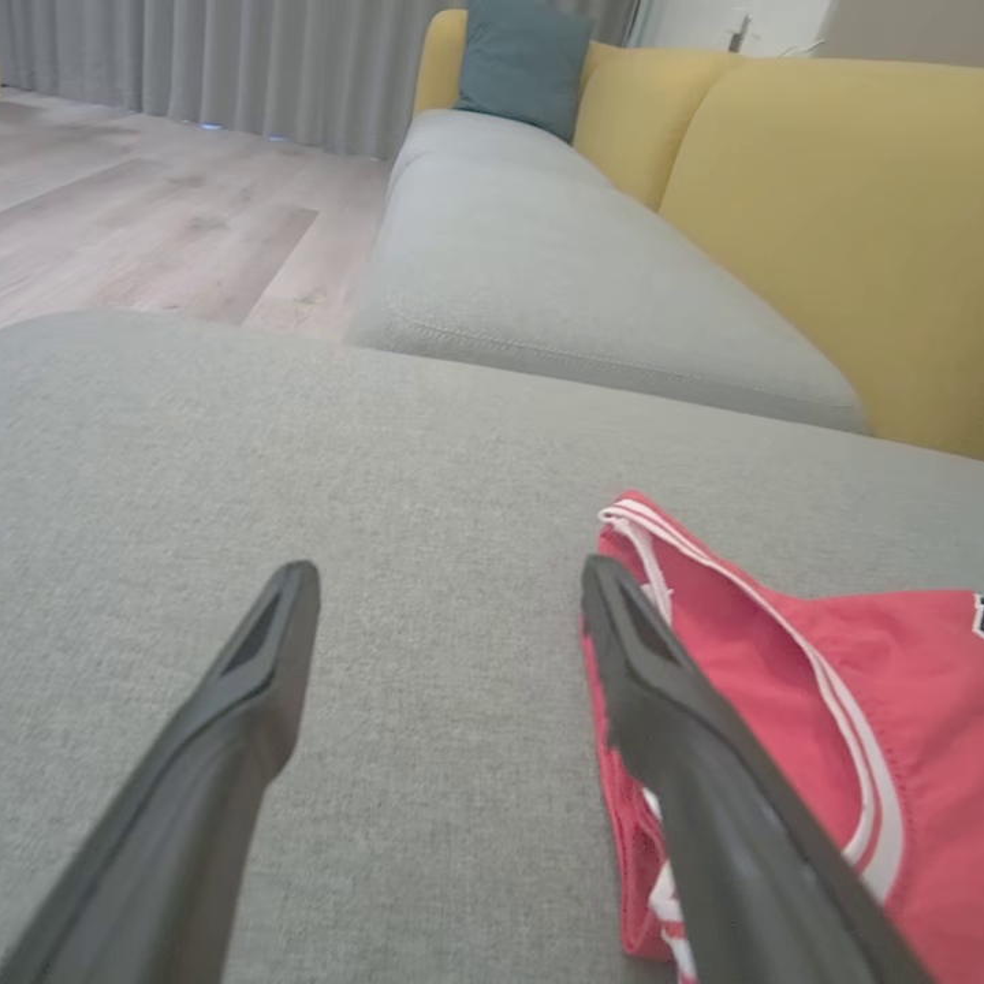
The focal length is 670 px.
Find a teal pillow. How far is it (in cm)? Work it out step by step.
Pixel: (529, 38)
Edges: (465, 54), (579, 75)
Size in pixels = √((579 - 465)² + (75 - 54)²) = 116 px
Physical size ≈ 43.1 cm
Distance = focal length × physical size / size in pixels = 670 × 43.1 / 116 = 248.9 cm
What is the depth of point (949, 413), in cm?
67.5
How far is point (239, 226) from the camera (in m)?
1.97
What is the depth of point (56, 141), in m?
2.47
